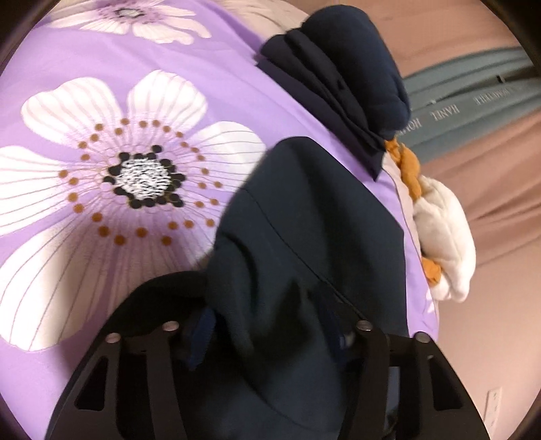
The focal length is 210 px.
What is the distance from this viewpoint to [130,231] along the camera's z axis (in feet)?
0.310

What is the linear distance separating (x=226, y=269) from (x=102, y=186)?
0.291ft

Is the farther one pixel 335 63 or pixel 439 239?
pixel 439 239

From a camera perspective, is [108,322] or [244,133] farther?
[244,133]

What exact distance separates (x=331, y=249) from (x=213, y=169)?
11.4 cm

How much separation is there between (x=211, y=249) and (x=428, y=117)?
1.185 m

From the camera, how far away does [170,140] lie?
0.127 m

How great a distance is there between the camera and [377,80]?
0.801ft

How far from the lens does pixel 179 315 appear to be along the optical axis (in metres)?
0.096

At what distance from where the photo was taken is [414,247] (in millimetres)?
423

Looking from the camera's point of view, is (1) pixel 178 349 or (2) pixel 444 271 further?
(2) pixel 444 271

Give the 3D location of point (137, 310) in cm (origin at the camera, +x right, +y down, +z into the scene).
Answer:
(-6.6, 4.0, 8.3)

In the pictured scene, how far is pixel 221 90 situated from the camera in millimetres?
176

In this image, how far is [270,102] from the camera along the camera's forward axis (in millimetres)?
231

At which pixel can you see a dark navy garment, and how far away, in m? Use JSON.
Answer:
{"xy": [304, 237], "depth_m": 0.162}

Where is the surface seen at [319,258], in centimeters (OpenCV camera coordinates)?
(3.9, 2.2, 16.0)

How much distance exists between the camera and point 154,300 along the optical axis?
91 mm

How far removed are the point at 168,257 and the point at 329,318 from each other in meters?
0.090

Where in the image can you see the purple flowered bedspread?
[101, 102]
